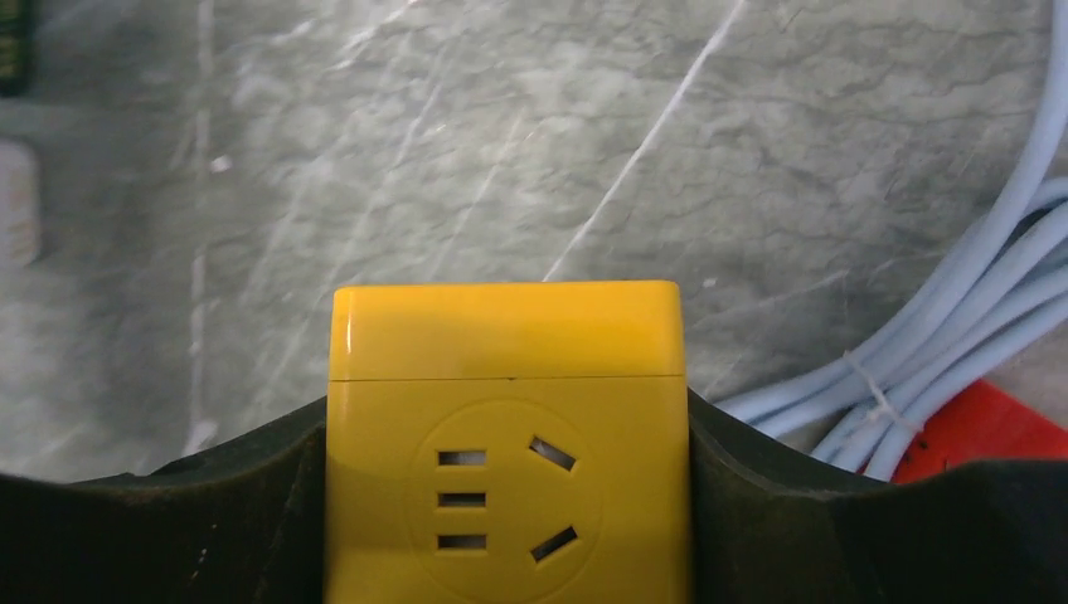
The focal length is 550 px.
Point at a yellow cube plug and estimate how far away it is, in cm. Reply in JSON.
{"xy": [505, 441], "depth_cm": 8.7}
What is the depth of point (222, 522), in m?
0.06
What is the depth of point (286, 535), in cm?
7.6
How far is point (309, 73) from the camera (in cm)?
20.9
